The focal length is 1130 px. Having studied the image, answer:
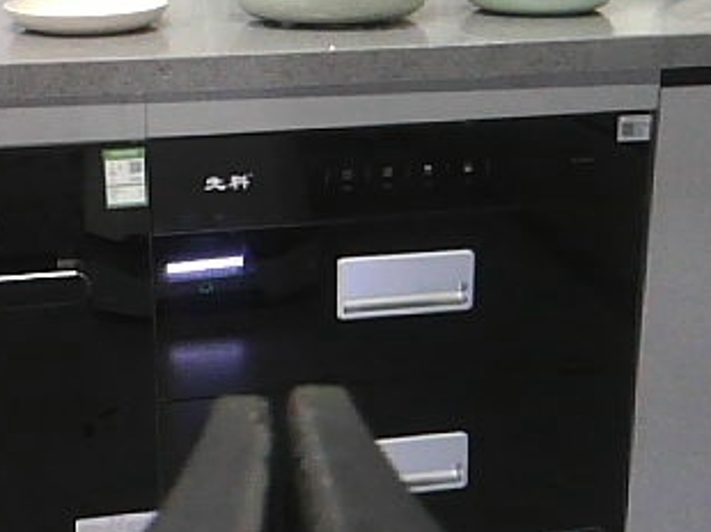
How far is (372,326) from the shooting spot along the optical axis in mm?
1330

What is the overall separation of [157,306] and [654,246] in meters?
0.587

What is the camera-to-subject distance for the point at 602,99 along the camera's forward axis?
1.296 meters

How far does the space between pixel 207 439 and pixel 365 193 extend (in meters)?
1.168

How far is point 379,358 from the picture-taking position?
1.347 m

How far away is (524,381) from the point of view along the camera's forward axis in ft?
4.611

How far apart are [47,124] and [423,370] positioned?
0.525m

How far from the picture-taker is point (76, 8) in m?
1.387

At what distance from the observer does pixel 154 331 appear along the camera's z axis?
4.149ft

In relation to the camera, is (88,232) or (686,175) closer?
(88,232)

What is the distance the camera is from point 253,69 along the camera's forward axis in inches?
46.34

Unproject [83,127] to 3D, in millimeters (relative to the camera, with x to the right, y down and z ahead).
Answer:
(-283, -144, 1165)

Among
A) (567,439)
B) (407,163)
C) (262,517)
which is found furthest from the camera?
(567,439)

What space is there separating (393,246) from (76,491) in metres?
0.458

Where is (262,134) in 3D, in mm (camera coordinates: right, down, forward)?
(-99, -142, 1214)

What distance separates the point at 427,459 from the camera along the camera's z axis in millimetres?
1414

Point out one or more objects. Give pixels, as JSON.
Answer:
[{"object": "cream plate", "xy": [86, 12]}]

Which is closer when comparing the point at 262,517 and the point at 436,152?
the point at 262,517
